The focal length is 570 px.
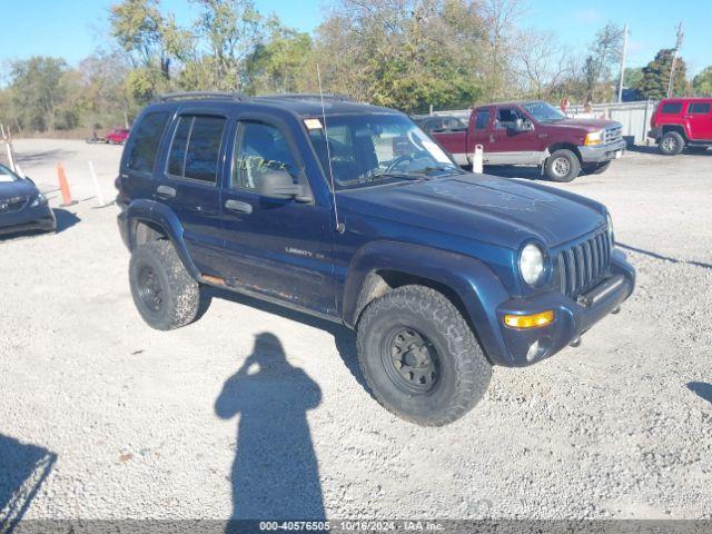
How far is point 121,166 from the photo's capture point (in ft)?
18.8

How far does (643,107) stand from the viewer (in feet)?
78.8

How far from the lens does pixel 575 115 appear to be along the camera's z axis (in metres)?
24.5

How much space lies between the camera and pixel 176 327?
536cm

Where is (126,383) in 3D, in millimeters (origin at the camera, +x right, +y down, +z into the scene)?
(-1763, 892, 4410)

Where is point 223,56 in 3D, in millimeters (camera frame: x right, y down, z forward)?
(-8803, -13960, 38062)

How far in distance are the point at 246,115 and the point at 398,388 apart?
236cm

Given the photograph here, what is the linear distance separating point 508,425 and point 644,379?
1188 mm

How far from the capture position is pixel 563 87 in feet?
120

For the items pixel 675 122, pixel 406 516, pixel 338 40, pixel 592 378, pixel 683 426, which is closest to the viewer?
pixel 406 516

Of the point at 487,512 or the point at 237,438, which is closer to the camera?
the point at 487,512

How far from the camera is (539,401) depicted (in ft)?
12.8

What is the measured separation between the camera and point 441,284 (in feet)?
11.4

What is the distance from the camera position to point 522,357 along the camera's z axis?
127 inches

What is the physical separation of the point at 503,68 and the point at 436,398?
32767 millimetres

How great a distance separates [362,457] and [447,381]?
2.23 feet

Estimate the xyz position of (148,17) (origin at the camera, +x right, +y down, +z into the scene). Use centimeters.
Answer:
(-1512, -1819, 4188)

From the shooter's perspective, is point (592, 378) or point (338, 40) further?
point (338, 40)

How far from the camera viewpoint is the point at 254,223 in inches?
170

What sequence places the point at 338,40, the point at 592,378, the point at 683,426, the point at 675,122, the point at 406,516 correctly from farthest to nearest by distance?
the point at 338,40
the point at 675,122
the point at 592,378
the point at 683,426
the point at 406,516

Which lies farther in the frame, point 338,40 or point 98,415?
point 338,40

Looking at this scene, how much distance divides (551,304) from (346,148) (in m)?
1.88

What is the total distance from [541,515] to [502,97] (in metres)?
33.1
